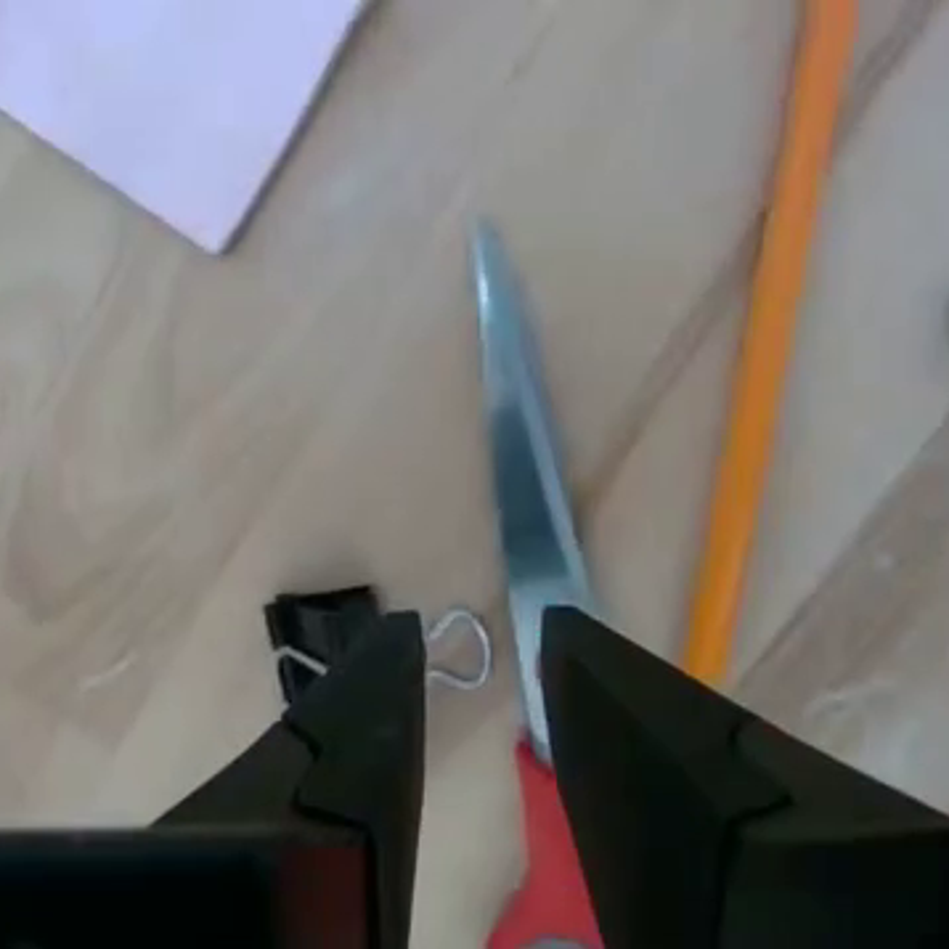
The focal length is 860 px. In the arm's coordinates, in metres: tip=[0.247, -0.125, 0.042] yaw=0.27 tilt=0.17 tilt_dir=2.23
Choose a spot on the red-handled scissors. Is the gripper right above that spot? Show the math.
Red-handled scissors: pixel (518, 454)
Spot straight below the gripper: (466, 530)
Error right in the image ≈ 0.009 m
Error up in the image ≈ 0.015 m
Image right, in the arm's axes = (cos(yaw), sin(yaw)) = (cos(0.27), sin(0.27)) = (0.964, 0.267)
Image up, in the arm's axes = (-sin(yaw), cos(yaw)) = (-0.267, 0.964)
Move = error right · image right + error up · image up = 0.009 · (0.964, 0.267) + 0.015 · (-0.267, 0.964) = (0.005, 0.017) m
Target = tip + move = (0.247, -0.125) + (0.005, 0.017) = (0.252, -0.108) m
Length of the move = √(0.005² + 0.017²) = 0.018 m
Lined up (within 0.02 m)? 0.018 < 0.02, so yes
